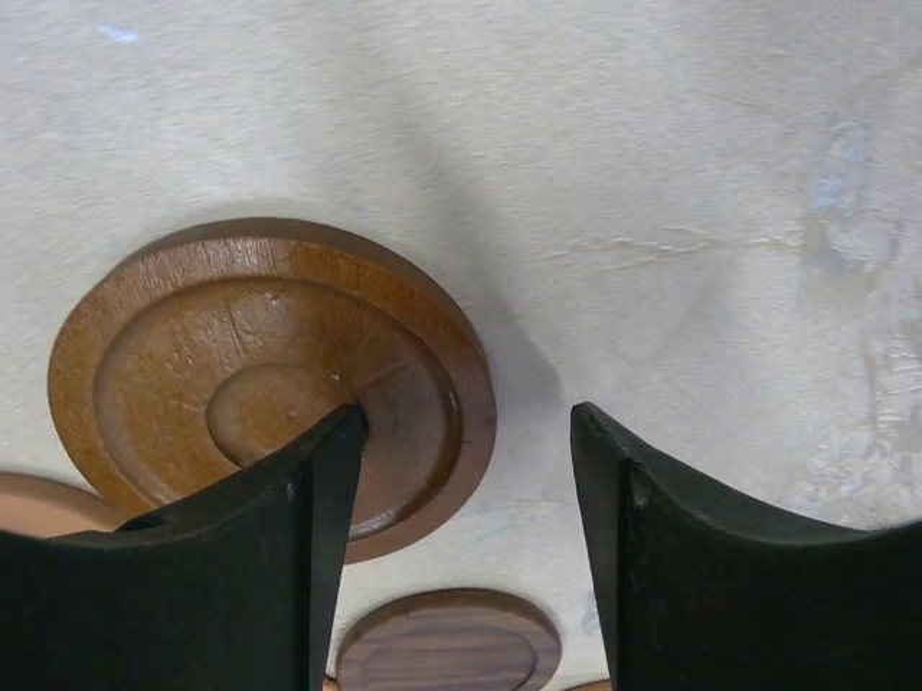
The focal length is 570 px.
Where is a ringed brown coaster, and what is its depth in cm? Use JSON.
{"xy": [235, 330], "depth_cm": 13.1}
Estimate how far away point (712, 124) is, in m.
0.121
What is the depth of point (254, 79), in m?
0.108
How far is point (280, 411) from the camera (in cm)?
14.4
